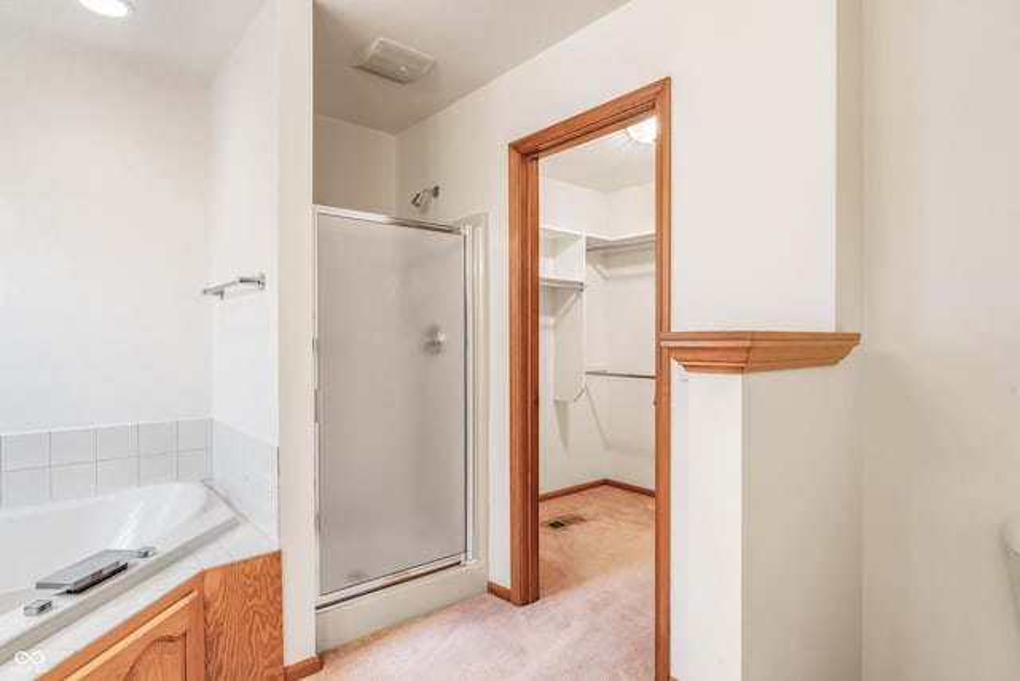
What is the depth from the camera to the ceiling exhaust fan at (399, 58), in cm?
232.2
